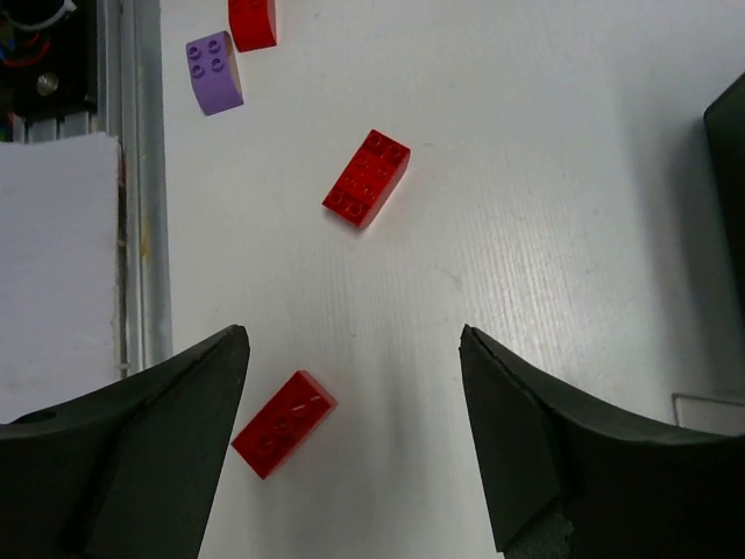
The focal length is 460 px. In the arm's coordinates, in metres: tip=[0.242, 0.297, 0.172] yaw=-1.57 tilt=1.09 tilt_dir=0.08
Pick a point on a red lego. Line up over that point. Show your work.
Red lego: pixel (291, 416)
Going straight down, the gripper lands at: (396, 357)
Error right in the picture ≈ -0.065 m
Error up in the picture ≈ -0.037 m
Picture right, in the arm's axes = (cos(yaw), sin(yaw)) = (cos(-1.57), sin(-1.57)) = (0.001, -1.000)
Picture up, in the arm's axes = (-sin(yaw), cos(yaw)) = (1.000, 0.001)
Move = error right × picture right + error up × picture up = -0.065 × (0.001, -1.000) + (-0.037) × (1.000, 0.001) = (-0.037, 0.065) m
New position = tip + move = (0.242, 0.297) + (-0.037, 0.065) = (0.205, 0.362) m
Length of the move = √((-0.037)² + 0.065²) = 0.075 m
Lined up to begin with (within 0.02 m)? 0.075 ≥ 0.02, so no
